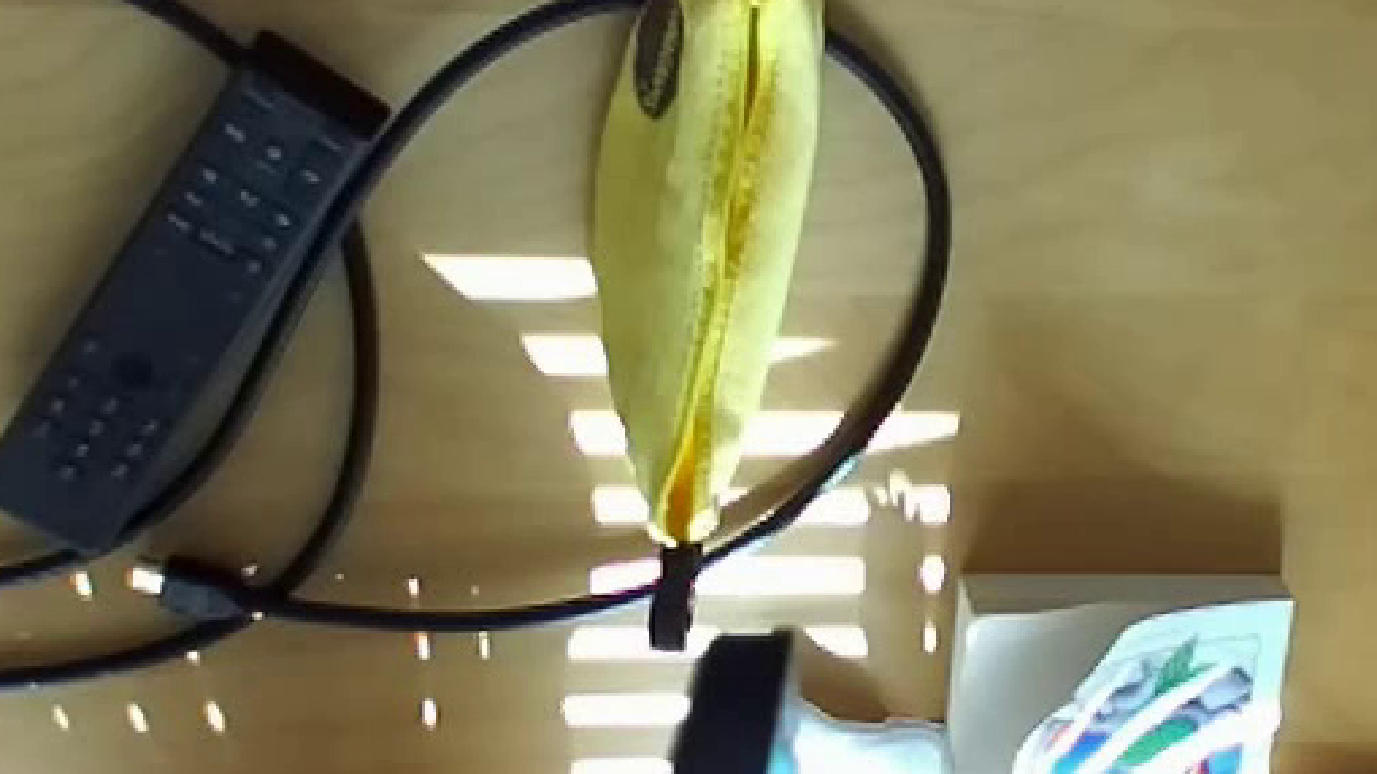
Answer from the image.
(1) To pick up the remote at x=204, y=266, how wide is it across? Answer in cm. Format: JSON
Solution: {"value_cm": 4.4}
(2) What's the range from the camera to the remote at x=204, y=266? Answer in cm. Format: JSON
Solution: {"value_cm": 62.2}
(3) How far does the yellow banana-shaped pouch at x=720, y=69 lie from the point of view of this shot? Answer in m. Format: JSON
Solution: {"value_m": 0.587}
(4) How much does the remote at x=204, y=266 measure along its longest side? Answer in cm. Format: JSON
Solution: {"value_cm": 18.1}
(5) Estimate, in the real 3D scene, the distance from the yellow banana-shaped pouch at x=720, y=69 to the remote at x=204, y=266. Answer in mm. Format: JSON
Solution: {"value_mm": 178}
